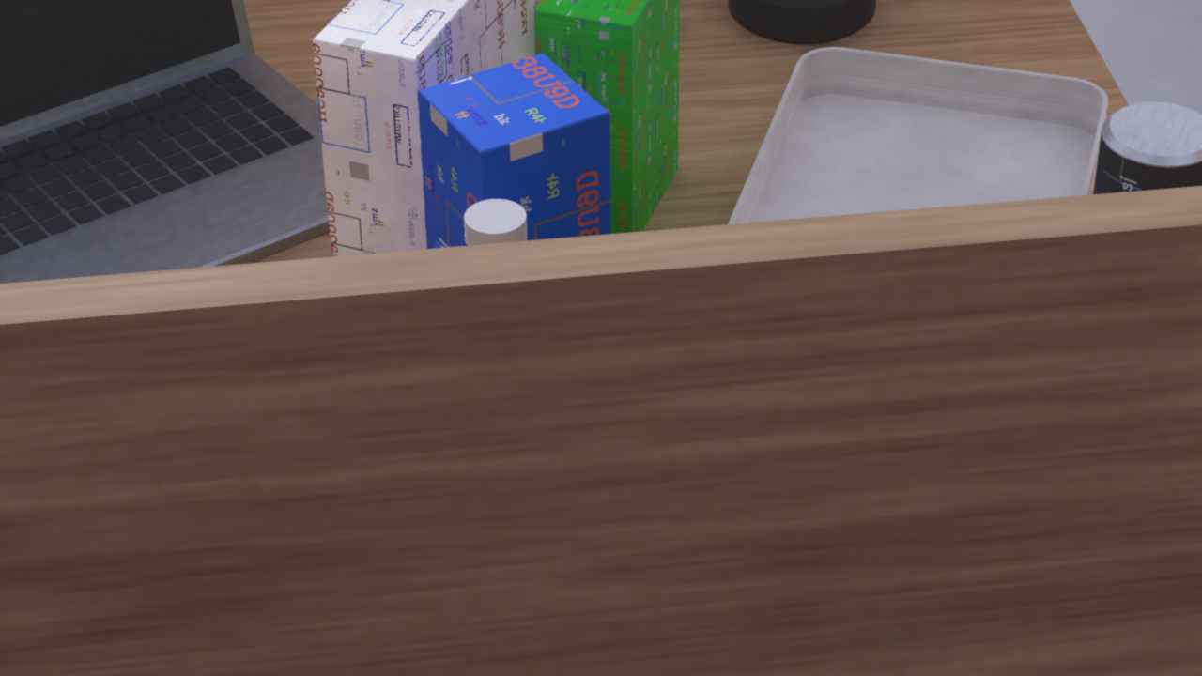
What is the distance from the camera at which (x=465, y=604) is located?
793 mm

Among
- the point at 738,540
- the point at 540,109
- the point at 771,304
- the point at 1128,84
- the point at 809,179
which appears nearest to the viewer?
the point at 771,304

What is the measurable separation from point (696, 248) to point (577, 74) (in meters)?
0.781

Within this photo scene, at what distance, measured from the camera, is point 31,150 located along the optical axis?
1.639m

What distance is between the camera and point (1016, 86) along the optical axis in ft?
5.460

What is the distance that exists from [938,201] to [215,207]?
0.454 meters

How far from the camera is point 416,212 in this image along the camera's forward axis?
1.404 m

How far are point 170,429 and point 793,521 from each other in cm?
19.5

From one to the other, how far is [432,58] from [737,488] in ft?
2.074

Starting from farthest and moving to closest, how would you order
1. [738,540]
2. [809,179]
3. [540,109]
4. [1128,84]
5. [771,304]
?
1. [1128,84]
2. [809,179]
3. [540,109]
4. [738,540]
5. [771,304]

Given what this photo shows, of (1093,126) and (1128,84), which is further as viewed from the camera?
(1128,84)

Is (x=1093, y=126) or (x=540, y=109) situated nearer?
(x=540, y=109)

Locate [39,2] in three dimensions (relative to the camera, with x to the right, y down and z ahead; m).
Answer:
(-0.362, -0.217, 1.640)

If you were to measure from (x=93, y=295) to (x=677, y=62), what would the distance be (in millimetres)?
900

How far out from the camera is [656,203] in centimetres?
160.0

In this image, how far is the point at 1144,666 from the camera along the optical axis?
2.785 ft

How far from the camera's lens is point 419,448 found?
0.754 meters

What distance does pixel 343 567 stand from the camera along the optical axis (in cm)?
77.8

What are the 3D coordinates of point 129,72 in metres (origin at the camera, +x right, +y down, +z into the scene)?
(-0.314, -0.177, 1.691)

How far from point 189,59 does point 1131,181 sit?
0.649 metres

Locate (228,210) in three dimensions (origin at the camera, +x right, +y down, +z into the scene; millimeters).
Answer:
(-232, -79, 1583)

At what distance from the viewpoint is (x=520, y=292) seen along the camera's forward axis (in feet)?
2.378
